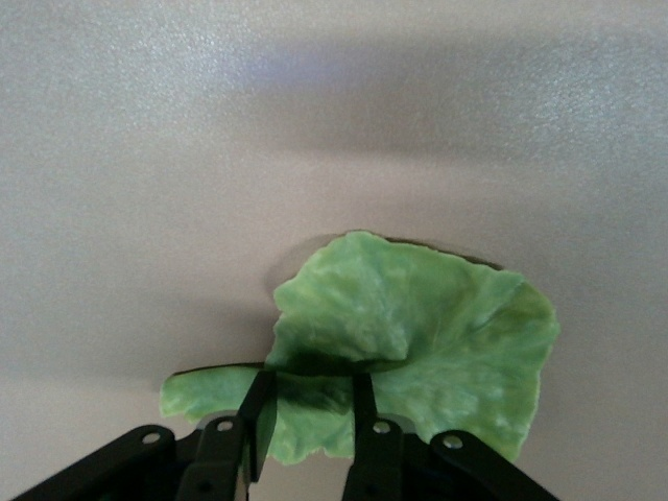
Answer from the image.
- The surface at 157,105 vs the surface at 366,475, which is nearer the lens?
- the surface at 366,475
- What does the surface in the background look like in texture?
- It is a plain, pale surface with a fine, slightly grainy sheen where light reflects off it.
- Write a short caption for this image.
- Robot gripper at a green lettuce leaf
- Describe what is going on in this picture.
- A black two-fingered gripper reaches in from the bottom edge, with its fingertips at a wavy green leaf that looks like lettuce. The leaf rests on a plain greyish-beige surface with soft shadows and a shiny patch near the top. Nothing else is lying on the surface.
